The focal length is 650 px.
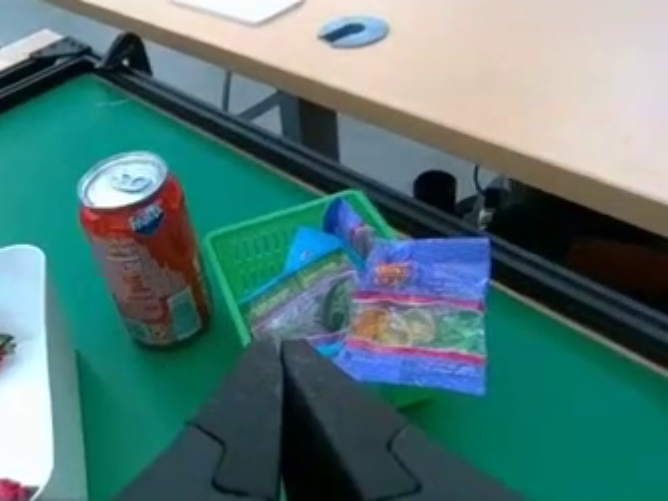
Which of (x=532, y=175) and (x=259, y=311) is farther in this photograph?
(x=532, y=175)

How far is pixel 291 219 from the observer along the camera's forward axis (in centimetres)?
44.4

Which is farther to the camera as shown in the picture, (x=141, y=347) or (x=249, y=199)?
(x=249, y=199)

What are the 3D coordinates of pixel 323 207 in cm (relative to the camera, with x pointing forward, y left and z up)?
(44.9, 0.9, 2.9)

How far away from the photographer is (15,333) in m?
0.414

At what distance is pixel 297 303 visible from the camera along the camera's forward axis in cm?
38.0

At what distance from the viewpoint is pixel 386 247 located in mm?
387

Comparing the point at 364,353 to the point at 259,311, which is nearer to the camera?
the point at 364,353

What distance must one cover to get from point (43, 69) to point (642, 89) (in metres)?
0.624

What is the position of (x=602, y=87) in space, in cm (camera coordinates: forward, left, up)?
(60.3, -22.2, 13.8)

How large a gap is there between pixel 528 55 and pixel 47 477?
0.568 metres

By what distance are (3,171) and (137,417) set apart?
14.08 inches

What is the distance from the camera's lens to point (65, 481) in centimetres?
29.5

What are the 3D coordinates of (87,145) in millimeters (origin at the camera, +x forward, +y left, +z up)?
(636, 251, 108)

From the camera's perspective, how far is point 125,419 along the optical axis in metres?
0.388

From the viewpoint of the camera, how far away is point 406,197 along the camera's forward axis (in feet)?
1.702

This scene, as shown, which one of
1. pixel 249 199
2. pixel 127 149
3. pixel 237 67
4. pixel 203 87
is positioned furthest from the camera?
pixel 203 87

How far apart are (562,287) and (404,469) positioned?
1.305ft

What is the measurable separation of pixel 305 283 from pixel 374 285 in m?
0.040

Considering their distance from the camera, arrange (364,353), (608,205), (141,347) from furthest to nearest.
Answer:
(608,205) → (141,347) → (364,353)

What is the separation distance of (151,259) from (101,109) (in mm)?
389

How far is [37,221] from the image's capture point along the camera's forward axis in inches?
21.58

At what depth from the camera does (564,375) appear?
0.407 m
